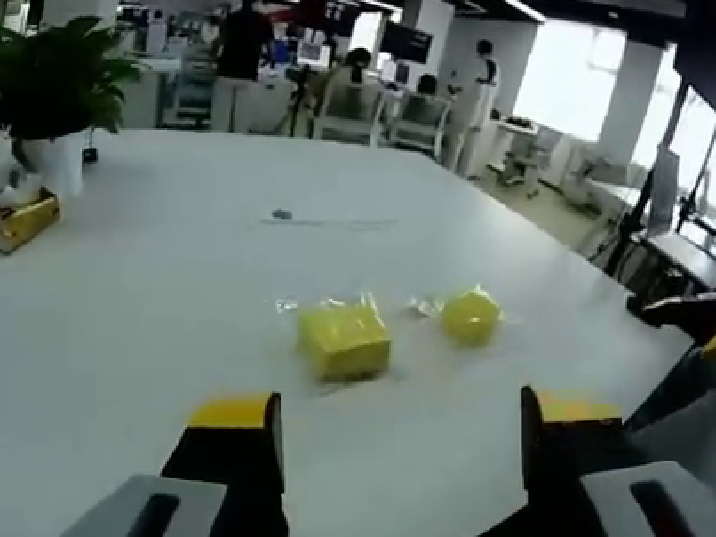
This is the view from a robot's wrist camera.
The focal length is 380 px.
What's the distance between the white table at (93, 326) and the squarish block at (347, 336)?
A. 60.4 centimeters
B. 86.2 centimeters
C. 42.4 centimeters
D. 29.7 centimeters
D. 29.7 centimeters
What's the distance between pixel (135, 461) and pixel (686, 335)?
A. 96.7 centimeters
B. 50.8 centimeters
A. 96.7 centimeters
What's the distance between pixel (612, 13) and pixel (311, 313)?
A. 756.7 centimeters
B. 525.2 centimeters
B. 525.2 centimeters
What's the distance between pixel (708, 70) and pixel (292, 409)?
A. 178.8 centimeters
B. 65.7 centimeters
C. 108.4 centimeters
D. 295.0 centimeters
C. 108.4 centimeters
